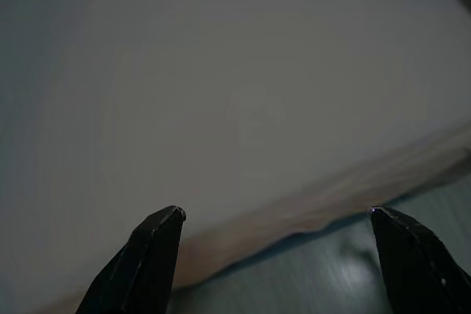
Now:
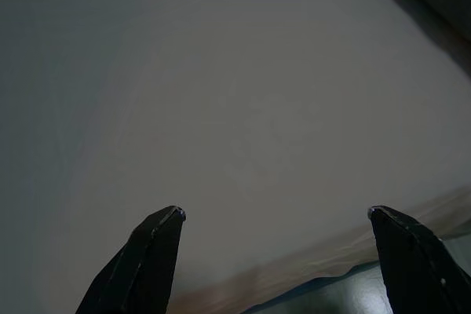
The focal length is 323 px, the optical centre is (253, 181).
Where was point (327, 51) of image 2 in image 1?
out of view
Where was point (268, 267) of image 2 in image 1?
[246, 225]
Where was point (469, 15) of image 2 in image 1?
out of view
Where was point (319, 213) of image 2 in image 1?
[297, 166]
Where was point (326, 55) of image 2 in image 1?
out of view
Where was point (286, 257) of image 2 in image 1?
[264, 214]
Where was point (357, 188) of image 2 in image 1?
[337, 137]
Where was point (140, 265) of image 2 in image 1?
on the gripper
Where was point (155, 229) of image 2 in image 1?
on the gripper
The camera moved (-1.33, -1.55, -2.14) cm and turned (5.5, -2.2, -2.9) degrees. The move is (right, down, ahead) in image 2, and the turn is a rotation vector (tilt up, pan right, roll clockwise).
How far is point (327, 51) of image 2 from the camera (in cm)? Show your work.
In image 1: out of view, so can't triangulate
Depth by eye ≈ 41.8 cm
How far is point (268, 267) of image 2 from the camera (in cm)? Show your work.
In image 1: (246, 225)
Lens distortion: small
Without the rotation = (246, 225) rotated by (-5.5, 2.2, 2.9) degrees = (255, 257)
Disparity in x = 255 − 268 = -13 px
Pixels from centre = 255 − 253 = 2 px
Depth = (focal length × move right − pixels from centre × move ahead) ÷ disparity = (323 × (-1.33) − 2 × (-2.14)) ÷ (-13) = (-429.59 − (-4.28)) ÷ (-13) = -425.31 ÷ (-13) = 32.7 cm
